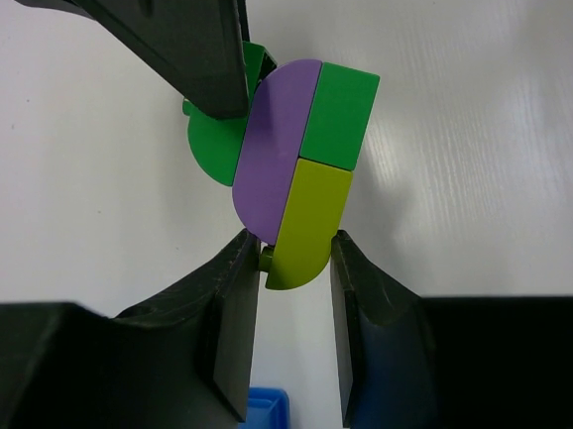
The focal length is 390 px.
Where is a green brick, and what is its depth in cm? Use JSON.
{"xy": [345, 91], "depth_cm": 12.7}
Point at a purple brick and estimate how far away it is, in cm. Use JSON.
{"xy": [282, 104], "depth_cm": 12.8}
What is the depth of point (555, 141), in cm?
26.6
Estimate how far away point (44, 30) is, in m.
0.39
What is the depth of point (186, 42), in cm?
10.1
